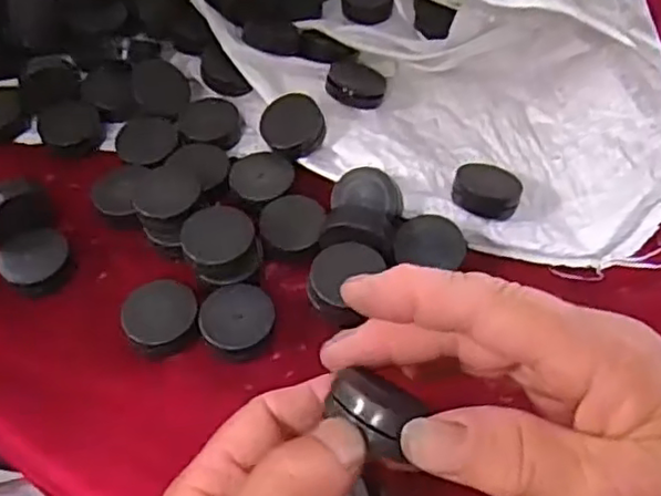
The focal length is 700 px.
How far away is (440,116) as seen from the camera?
1.297 ft

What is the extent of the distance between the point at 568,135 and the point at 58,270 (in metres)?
0.271

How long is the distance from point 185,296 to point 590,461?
0.192 m

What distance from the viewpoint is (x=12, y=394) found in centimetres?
30.2

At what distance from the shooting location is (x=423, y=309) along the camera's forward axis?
198 millimetres

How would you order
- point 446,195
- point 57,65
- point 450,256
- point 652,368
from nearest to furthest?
point 652,368 → point 450,256 → point 446,195 → point 57,65

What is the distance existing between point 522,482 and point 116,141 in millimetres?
278

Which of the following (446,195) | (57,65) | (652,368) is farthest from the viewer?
(57,65)

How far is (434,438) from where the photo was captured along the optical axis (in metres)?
0.191

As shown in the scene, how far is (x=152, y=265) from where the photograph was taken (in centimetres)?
33.4

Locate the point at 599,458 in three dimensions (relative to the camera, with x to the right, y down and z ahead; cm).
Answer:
(7.0, 5.5, 18.2)

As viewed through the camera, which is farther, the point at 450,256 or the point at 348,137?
the point at 348,137

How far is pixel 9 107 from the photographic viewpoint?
385 mm

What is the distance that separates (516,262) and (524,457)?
0.164 m

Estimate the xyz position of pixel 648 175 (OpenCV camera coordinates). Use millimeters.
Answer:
(151, -34, 330)

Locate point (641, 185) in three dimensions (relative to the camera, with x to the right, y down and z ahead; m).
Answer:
(0.148, -0.030, 0.332)

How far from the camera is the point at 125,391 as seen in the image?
11.83 inches

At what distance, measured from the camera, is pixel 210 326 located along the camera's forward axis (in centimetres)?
30.8

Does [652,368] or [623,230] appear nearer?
[652,368]

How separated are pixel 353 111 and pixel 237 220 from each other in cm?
10.1

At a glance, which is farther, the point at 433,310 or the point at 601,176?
the point at 601,176

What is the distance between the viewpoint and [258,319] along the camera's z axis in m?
0.310

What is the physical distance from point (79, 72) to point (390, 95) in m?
0.173
